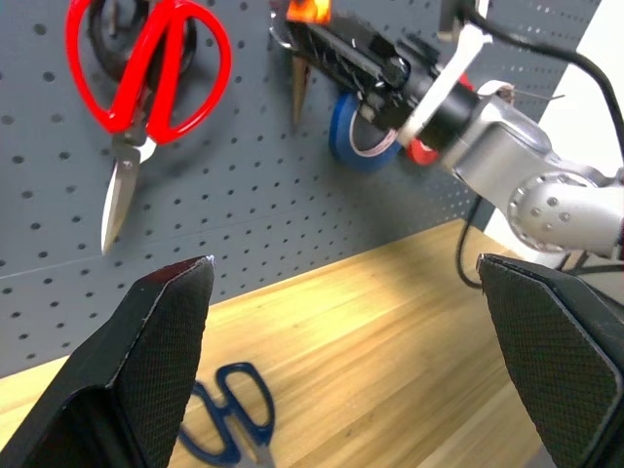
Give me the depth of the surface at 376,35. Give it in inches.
9.5
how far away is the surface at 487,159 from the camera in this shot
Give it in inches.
9.5
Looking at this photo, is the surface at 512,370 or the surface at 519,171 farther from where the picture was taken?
surface at 519,171
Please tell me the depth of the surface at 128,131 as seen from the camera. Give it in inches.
8.9
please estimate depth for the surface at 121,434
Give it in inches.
2.4
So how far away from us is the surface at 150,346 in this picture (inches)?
2.6
